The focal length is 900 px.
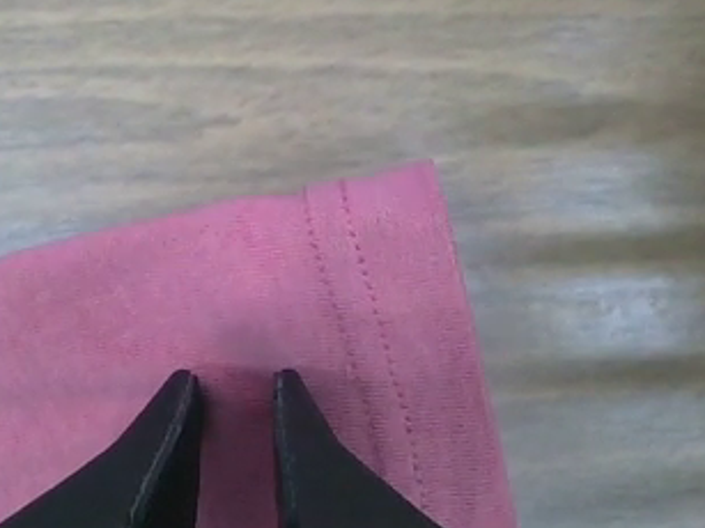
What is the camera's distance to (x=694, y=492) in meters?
0.16

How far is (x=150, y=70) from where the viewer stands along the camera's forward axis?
0.502 feet

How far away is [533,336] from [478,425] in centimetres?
1.8

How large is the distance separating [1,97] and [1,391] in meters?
0.05

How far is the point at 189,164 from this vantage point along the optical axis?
153 millimetres

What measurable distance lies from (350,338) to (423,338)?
0.01m

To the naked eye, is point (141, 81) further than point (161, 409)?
Yes

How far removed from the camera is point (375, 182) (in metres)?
0.15

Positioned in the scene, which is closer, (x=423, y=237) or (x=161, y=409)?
(x=161, y=409)

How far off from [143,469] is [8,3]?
93 millimetres

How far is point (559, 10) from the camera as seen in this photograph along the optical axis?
0.16 meters

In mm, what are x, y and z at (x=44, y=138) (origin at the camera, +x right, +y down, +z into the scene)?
(-53, -22, 151)

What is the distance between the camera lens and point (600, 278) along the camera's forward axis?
15.7 cm

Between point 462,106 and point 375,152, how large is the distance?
0.66 inches

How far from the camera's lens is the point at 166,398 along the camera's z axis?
13.1 centimetres

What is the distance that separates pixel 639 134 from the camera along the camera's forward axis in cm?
15.8

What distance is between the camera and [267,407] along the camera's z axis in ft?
0.50

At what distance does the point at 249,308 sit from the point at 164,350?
16mm

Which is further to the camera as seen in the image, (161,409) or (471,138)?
(471,138)

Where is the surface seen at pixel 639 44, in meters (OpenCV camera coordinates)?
(0.049, -0.037, 0.158)

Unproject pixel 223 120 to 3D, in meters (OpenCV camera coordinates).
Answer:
(-0.022, -0.025, 0.154)
